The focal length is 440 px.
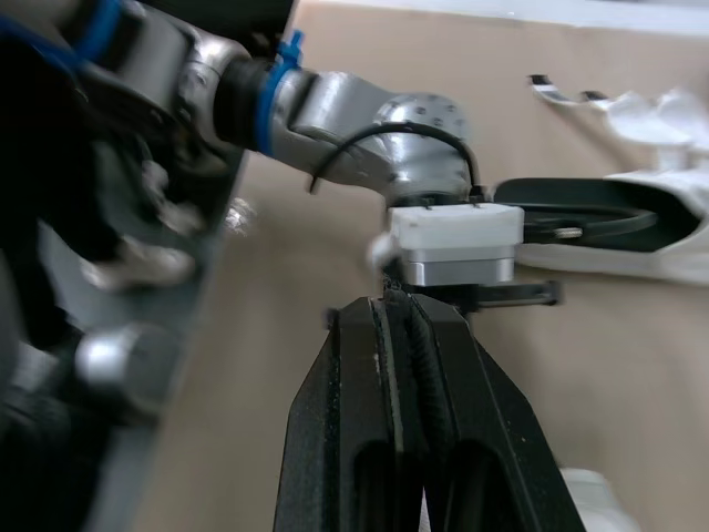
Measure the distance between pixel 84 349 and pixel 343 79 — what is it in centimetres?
28.9

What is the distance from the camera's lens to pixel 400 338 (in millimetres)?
75

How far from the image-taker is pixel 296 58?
0.878 feet

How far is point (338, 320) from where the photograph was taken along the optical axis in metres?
0.079

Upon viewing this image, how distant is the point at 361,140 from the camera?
9.92 inches

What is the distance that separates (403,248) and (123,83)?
0.666 ft

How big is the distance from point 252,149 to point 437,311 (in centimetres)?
24.2

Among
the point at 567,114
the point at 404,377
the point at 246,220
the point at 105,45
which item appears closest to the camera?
the point at 404,377

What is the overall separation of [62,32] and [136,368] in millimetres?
234

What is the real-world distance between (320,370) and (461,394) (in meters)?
0.023

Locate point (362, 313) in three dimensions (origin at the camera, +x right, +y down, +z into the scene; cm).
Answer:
(0.2, 0.8, 8.1)

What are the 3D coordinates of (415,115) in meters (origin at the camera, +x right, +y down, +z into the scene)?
(0.037, -0.089, 0.248)

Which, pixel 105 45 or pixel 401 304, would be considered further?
pixel 105 45

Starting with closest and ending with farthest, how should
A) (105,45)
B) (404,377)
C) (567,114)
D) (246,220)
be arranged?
1. (404,377)
2. (105,45)
3. (246,220)
4. (567,114)

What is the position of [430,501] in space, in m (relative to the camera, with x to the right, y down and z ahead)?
(0.011, 0.033, 0.062)

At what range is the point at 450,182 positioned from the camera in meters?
0.240

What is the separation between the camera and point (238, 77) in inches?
10.41

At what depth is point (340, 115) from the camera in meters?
0.255

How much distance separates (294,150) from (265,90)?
38 mm

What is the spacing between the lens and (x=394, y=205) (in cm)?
24.9

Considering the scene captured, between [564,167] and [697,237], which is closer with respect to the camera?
[697,237]

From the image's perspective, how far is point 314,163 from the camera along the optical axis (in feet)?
0.896
